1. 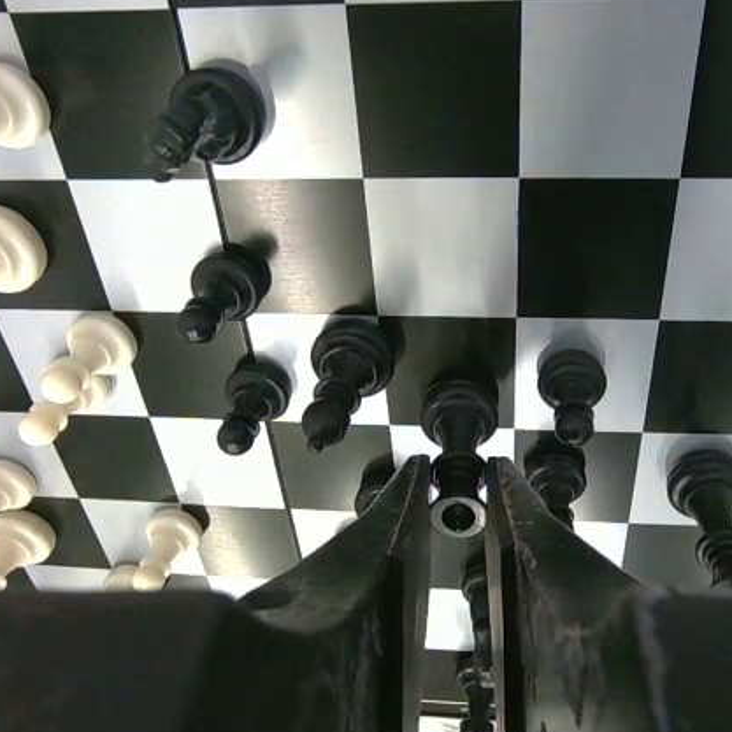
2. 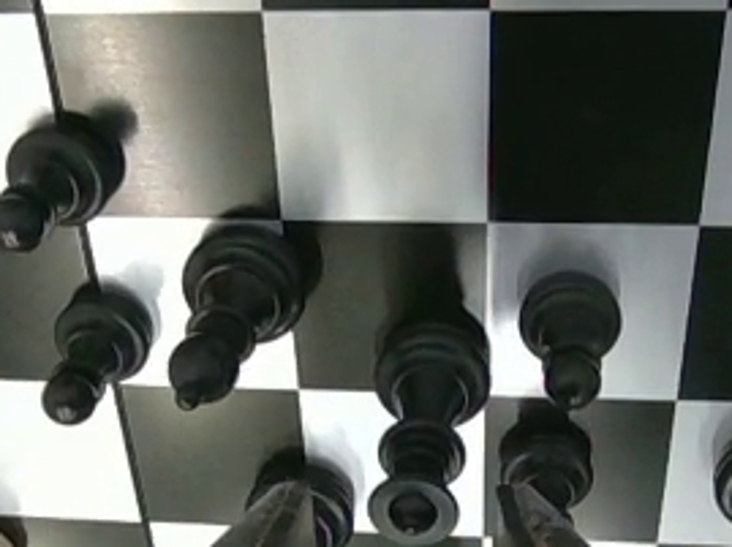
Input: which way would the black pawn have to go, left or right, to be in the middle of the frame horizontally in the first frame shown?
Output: Right.
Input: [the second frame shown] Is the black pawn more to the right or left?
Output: Right.
